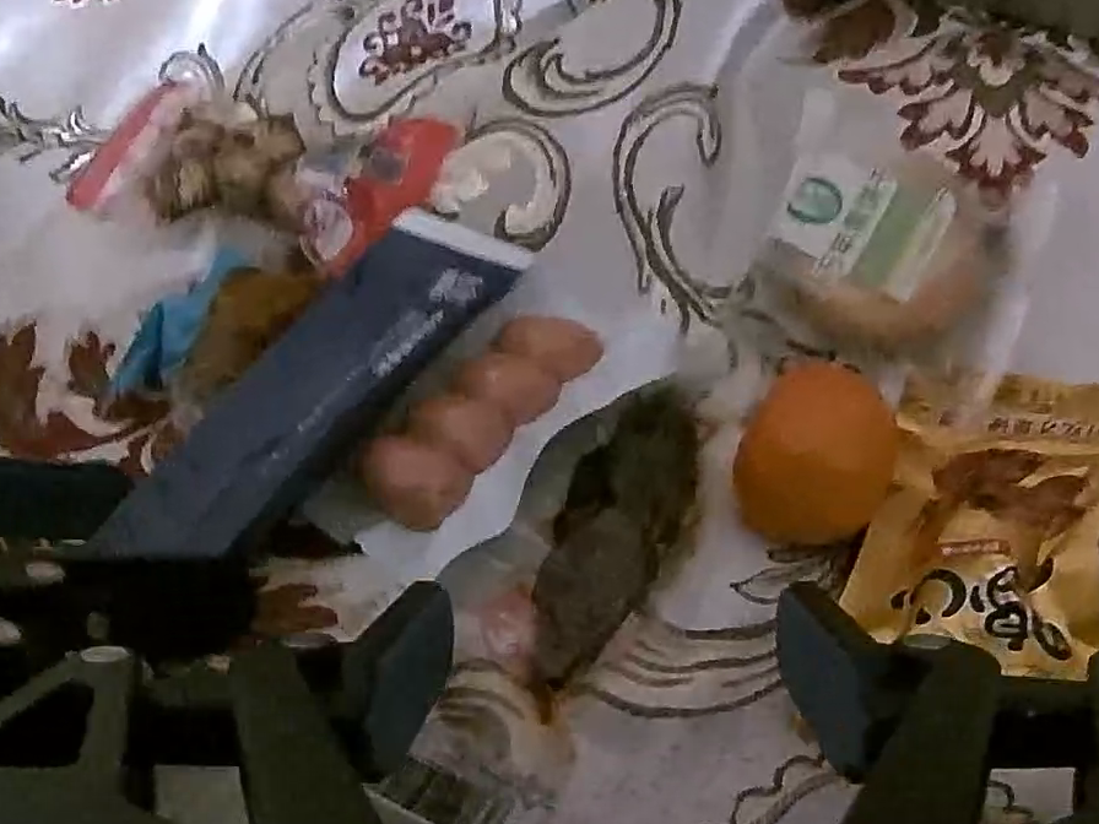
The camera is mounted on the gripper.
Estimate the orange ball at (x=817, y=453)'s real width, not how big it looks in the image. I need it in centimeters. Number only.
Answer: 3.2
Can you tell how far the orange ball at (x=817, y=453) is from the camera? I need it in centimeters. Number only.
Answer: 17.8
